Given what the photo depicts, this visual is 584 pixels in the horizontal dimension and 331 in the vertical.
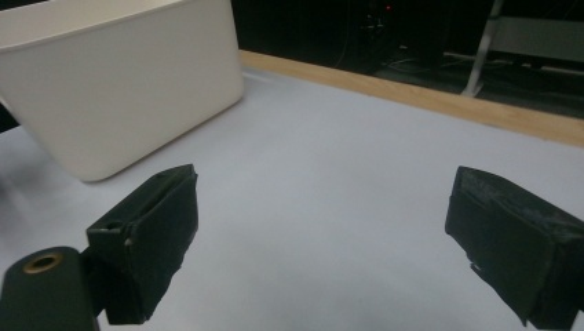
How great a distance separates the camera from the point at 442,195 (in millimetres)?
269

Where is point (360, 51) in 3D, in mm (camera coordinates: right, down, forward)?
(391, -641, 1675)

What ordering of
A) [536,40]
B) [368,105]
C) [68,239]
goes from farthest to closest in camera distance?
[536,40]
[368,105]
[68,239]

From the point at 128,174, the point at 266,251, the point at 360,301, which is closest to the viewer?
the point at 360,301

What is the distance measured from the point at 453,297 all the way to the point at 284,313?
115mm

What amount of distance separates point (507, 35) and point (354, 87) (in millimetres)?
1368

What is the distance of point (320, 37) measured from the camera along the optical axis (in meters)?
1.523

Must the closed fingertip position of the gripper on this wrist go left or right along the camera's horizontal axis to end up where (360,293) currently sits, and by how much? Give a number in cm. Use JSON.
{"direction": "right", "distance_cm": 4.0}

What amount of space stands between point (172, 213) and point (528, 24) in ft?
5.843

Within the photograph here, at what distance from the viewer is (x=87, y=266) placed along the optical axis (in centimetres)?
6.3

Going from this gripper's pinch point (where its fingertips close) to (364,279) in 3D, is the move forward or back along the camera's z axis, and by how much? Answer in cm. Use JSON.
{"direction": "forward", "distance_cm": 10.4}

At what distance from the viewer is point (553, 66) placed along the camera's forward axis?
67.23 inches

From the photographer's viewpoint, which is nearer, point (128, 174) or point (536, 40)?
point (128, 174)

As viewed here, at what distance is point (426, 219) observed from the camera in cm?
25.0

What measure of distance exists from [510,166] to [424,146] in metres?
0.079

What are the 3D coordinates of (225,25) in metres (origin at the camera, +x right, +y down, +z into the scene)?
(-0.077, -0.166, 0.352)

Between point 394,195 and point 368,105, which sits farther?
point 368,105

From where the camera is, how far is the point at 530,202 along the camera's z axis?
69mm

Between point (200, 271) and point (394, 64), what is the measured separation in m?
2.051

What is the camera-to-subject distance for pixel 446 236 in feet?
0.776

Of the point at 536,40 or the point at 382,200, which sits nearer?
the point at 382,200

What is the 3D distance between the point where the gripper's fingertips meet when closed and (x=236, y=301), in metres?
0.140

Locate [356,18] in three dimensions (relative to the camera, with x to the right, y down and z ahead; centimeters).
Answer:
(31.8, -71.5, 144.7)

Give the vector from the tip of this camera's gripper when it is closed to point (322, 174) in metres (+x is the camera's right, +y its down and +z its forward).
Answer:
(0.024, 0.000, 0.190)

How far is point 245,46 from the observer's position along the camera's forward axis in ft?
5.394

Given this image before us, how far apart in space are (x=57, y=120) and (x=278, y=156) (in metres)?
0.206

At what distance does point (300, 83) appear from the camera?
462 mm
